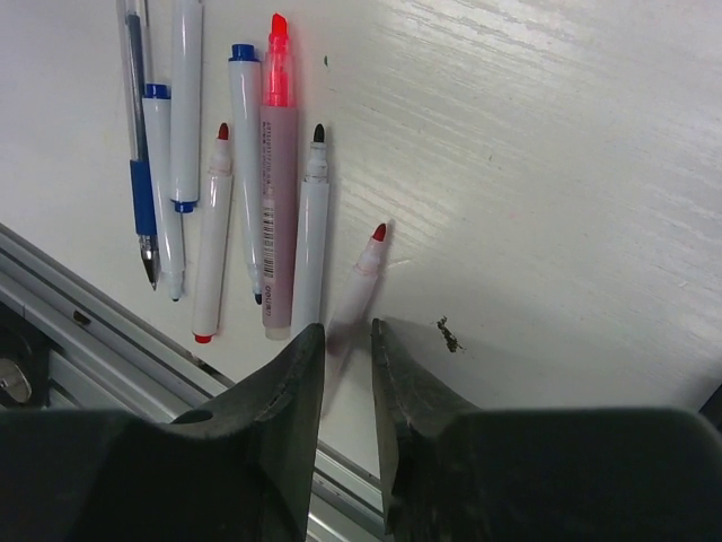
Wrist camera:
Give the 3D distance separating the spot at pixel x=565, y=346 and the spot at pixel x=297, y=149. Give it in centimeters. about 10.1 centimeters
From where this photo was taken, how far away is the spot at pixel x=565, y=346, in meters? about 0.127 meters
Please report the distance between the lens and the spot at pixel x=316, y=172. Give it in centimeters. about 14.1 centimeters
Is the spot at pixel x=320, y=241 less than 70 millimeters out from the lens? no
